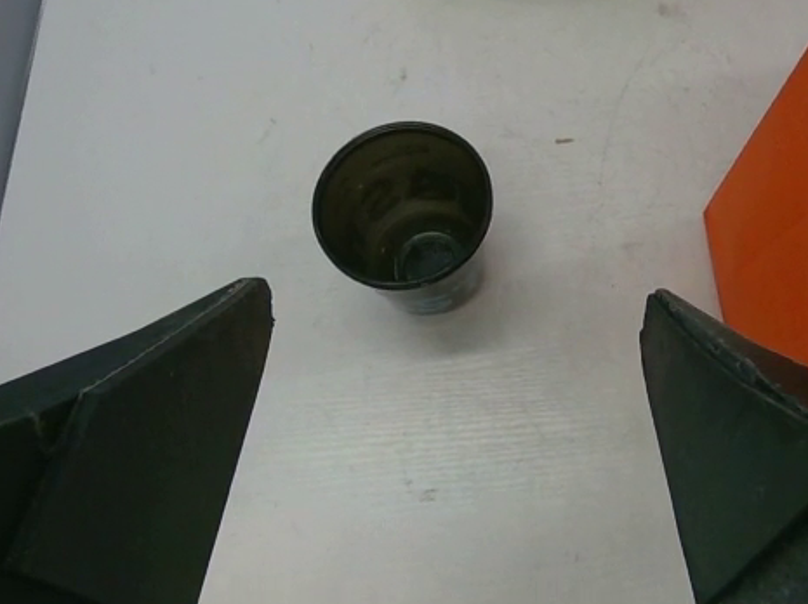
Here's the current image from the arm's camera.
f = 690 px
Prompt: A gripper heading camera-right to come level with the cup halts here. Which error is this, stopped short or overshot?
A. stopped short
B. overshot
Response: B

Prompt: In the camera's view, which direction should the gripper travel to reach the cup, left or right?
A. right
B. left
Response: B

